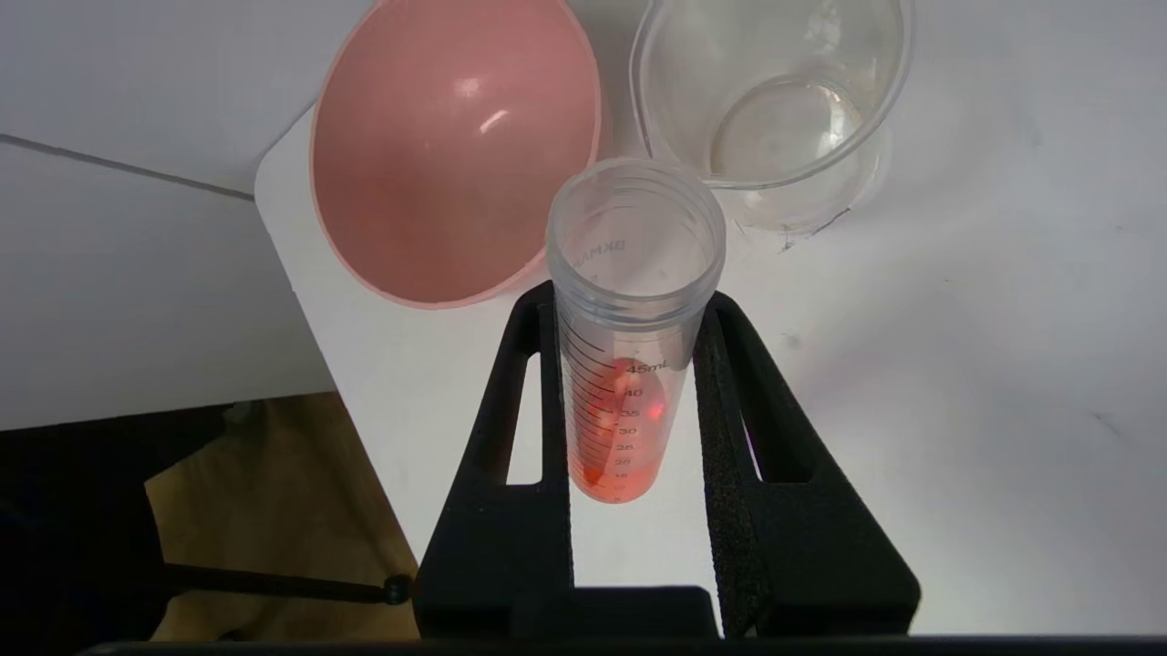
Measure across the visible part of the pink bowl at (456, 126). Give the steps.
Actual size ≈ 13.8 cm
Edges: (311, 153), (596, 153)
Apparent size = 596 − 311 = 285 px
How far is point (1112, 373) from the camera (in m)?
0.222
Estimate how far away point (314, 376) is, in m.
0.855
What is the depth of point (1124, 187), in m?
0.222
